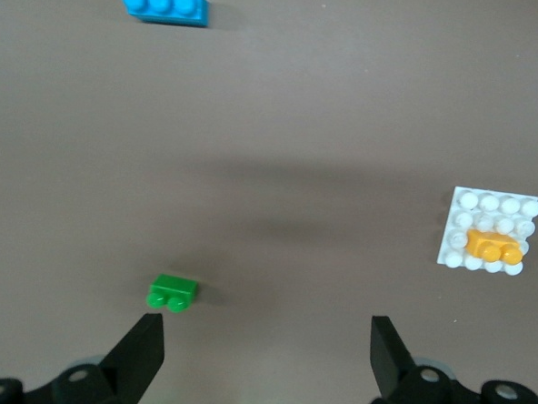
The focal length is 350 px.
The off-center distance of the longer blue block at pixel column 159, row 5 from the gripper centerline is 15.2 cm left.
The Euclidean distance from the gripper fingertips to the green two-stud block at pixel column 170, row 290 is 43.0 cm.
Relative to my fingers, the yellow block at pixel column 491, row 247 is on my right.
Judging by eye, the longer blue block at pixel column 159, row 5 is 43.1 cm from the camera.
